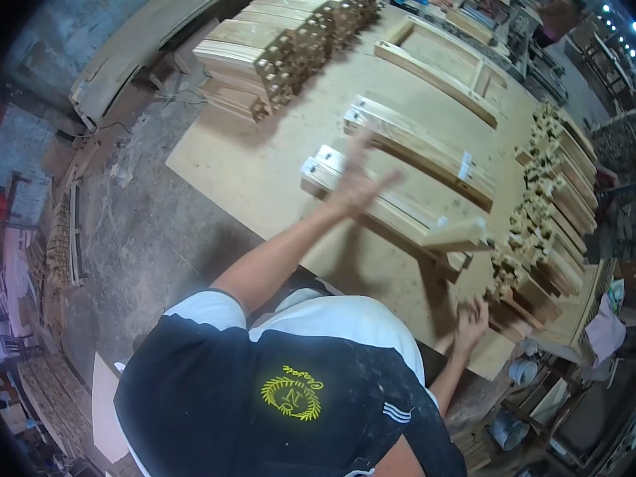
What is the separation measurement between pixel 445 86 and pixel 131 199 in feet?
6.68

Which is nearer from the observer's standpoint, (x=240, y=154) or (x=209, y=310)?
(x=209, y=310)

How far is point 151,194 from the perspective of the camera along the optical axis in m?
1.45

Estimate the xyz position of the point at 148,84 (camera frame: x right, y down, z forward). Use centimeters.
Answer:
(-156.7, -140.3, 148.7)

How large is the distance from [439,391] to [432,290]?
0.26 meters

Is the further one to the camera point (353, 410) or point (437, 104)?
point (437, 104)

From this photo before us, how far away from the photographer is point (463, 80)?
2.001 feet

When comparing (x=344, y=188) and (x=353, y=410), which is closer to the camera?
(x=353, y=410)

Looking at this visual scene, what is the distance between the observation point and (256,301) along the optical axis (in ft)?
1.16

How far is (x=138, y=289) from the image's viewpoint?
1439 mm

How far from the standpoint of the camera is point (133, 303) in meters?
1.43

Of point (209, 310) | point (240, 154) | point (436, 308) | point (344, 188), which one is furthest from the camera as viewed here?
point (240, 154)

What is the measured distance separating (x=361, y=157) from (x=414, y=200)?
0.800 feet

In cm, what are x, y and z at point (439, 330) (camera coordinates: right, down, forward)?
(31.7, 24.1, 55.2)

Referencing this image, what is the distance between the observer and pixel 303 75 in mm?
600

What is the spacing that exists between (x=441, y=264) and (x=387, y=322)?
0.30m

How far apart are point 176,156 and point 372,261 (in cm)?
64.2

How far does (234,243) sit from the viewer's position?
4.623 feet

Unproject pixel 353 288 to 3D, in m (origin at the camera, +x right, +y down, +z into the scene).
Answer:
(0.086, 0.123, 0.585)

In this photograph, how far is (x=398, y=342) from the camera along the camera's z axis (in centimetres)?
31.7

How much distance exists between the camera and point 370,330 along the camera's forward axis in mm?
305

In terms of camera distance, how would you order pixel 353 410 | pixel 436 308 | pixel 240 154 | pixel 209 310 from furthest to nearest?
pixel 240 154 → pixel 436 308 → pixel 209 310 → pixel 353 410

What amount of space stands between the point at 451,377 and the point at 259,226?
0.56m
